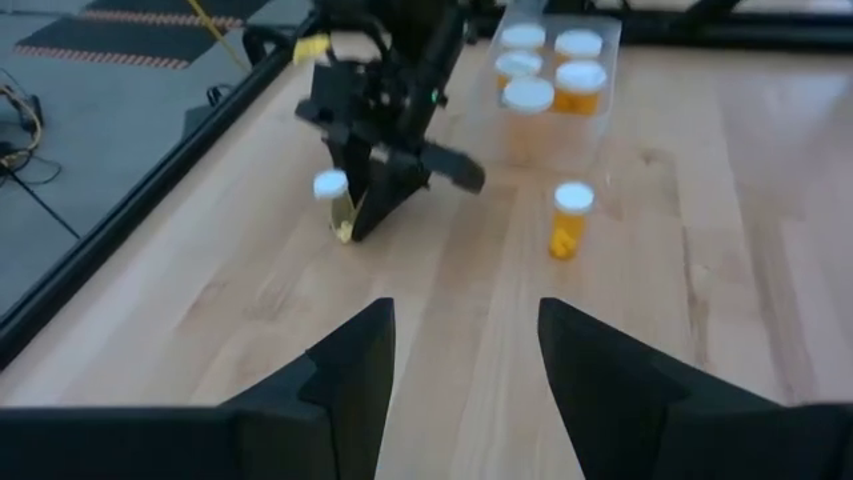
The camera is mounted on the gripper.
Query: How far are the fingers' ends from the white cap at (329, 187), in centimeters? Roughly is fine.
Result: 25 cm
